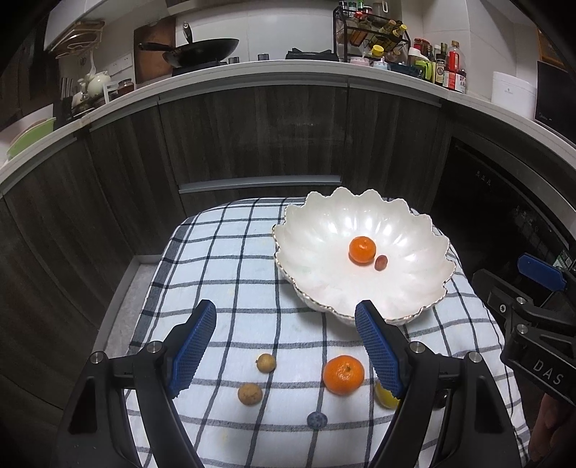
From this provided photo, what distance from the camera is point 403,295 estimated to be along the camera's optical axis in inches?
11.63

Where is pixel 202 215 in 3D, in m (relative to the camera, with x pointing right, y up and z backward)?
(-0.188, 0.067, -0.476)

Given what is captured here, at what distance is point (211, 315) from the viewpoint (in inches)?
4.11

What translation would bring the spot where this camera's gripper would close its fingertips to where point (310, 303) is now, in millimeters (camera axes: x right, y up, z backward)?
(29, -33, -117)

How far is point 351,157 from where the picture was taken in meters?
0.68

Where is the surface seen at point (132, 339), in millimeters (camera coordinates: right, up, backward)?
(-220, -137, -243)

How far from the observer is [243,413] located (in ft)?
0.62

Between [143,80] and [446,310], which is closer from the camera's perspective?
[446,310]

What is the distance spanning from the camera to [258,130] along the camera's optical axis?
613 millimetres

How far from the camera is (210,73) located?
0.46 m

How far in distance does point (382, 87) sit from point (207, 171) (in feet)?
2.10

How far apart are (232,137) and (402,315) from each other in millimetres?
652

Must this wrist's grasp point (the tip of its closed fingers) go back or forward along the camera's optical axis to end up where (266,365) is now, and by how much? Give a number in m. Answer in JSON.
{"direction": "forward", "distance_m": 0.095}

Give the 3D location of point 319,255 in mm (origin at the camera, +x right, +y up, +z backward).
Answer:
(58, -18, -371)

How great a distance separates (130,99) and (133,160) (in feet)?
0.77

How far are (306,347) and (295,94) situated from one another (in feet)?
2.07

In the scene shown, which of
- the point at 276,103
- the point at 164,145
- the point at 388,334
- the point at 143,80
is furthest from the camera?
the point at 143,80

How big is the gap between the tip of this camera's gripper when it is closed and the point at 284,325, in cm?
16.8

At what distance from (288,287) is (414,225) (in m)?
0.25

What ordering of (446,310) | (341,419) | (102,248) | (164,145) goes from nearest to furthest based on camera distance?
(341,419) < (446,310) < (164,145) < (102,248)

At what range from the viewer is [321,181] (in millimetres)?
727

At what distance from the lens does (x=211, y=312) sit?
106 millimetres

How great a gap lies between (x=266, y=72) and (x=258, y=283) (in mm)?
552

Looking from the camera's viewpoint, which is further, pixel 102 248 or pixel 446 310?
pixel 102 248

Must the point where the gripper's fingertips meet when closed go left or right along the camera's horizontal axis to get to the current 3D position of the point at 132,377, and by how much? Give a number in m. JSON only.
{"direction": "left", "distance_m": 0.055}

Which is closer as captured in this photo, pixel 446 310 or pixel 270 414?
pixel 270 414

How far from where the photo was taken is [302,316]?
29.2 cm
